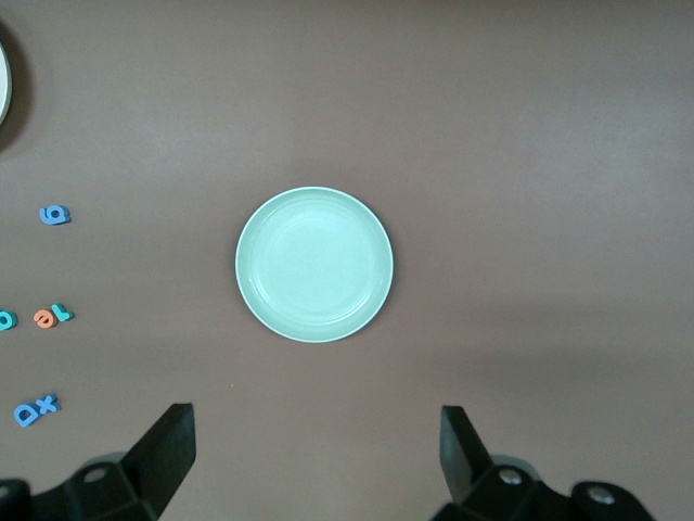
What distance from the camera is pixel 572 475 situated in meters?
0.575

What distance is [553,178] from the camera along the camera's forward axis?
528 mm

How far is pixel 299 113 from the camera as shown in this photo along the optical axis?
528 millimetres

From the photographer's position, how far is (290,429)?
58.3 centimetres

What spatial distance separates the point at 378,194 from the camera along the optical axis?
538mm

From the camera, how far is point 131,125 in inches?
21.14

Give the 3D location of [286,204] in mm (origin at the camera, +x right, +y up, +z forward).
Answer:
(-79, 73, 530)

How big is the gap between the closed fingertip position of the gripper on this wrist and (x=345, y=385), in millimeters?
422

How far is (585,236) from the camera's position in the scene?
53.5 cm

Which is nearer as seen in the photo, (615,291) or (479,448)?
(479,448)

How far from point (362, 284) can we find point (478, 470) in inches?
16.99

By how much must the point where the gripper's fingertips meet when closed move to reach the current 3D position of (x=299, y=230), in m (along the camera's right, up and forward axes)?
(-0.053, 0.100, 0.376)

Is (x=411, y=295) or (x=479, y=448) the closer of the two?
(x=479, y=448)

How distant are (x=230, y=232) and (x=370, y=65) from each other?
10.86 inches

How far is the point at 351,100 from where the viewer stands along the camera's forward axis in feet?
1.719

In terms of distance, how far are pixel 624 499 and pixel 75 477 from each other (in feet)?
0.427

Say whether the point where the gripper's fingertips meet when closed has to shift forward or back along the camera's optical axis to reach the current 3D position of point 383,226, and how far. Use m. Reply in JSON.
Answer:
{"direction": "forward", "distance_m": 0.378}

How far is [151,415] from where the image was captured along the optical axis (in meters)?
0.588

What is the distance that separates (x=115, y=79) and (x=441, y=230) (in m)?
0.459

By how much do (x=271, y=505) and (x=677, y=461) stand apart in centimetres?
56.3

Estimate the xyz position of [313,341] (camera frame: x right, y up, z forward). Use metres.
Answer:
(-0.046, -0.102, 0.543)

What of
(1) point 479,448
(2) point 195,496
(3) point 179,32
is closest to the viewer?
(1) point 479,448

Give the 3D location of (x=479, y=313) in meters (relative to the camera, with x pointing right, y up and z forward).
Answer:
(0.171, -0.067, 0.552)

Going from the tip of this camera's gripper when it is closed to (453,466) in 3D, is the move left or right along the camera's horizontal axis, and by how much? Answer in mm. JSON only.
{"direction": "right", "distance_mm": 44}

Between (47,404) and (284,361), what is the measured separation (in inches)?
13.48

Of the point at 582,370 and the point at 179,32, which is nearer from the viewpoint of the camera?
the point at 179,32

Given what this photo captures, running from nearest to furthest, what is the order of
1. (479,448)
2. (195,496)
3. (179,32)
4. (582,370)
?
(479,448), (179,32), (582,370), (195,496)
